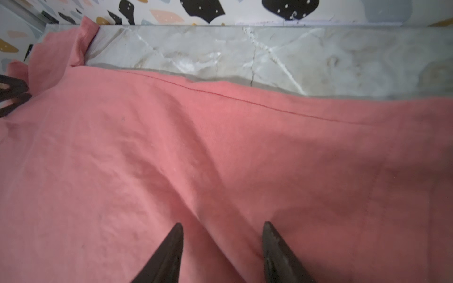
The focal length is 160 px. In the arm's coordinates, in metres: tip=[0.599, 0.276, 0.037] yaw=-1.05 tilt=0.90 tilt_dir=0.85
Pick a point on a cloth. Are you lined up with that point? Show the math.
Cloth: pixel (131, 152)
Going straight down, the gripper lands at: (228, 228)
Offset right in the image ≈ -0.099 m
Offset up in the image ≈ 0.059 m
Image right, in the arm's axes = (cos(yaw), sin(yaw)) = (cos(-1.05), sin(-1.05)) = (0.498, -0.867)
Image up, in the arm's axes = (-sin(yaw), cos(yaw)) = (0.867, 0.498)
Move = offset right * image right + offset up * image up = -0.099 * (0.498, -0.867) + 0.059 * (0.867, 0.498) = (0.002, 0.115) m
Goal = tip + move = (0.599, 0.276) + (0.002, 0.115) = (0.601, 0.391) m
Length of the move = sqrt(0.002^2 + 0.115^2) = 0.115 m
Lined up (within 0.02 m)? 0.115 >= 0.02, so no
